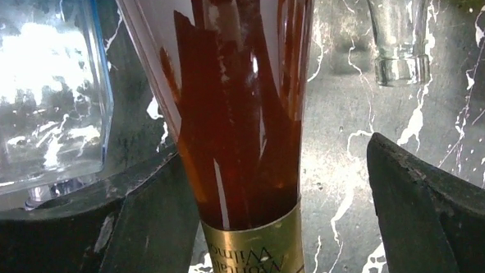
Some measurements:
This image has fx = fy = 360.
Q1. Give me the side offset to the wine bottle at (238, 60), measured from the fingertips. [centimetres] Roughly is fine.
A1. 1 cm to the left.

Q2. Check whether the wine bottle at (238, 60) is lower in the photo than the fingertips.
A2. No.

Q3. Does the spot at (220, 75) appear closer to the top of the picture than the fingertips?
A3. Yes.

